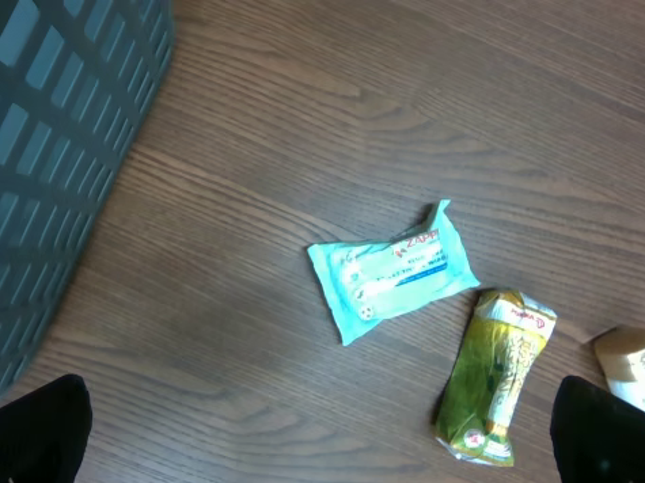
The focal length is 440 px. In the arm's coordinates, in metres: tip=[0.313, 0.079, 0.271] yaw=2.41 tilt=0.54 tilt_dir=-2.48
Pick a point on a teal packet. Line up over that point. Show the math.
Teal packet: pixel (383, 278)
Going straight down, the gripper lands at: (278, 311)
Offset right in the image ≈ 0.081 m
Offset up in the image ≈ 0.027 m
Image right, in the arm's axes = (cos(yaw), sin(yaw)) = (cos(2.41), sin(2.41)) = (-0.744, 0.668)
Image up, in the arm's axes = (-sin(yaw), cos(yaw)) = (-0.668, -0.744)
Move = offset right × image right + offset up × image up = 0.081 × (-0.744, 0.668) + 0.027 × (-0.668, -0.744) = (-0.078, 0.034) m
Goal = tip + move = (0.313, 0.079) + (-0.078, 0.034) = (0.235, 0.113) m
Length of the move = √((-0.078)² + 0.034²) = 0.085 m
Lined up to begin with (within 0.02 m)? 0.085 ≥ 0.02, so no
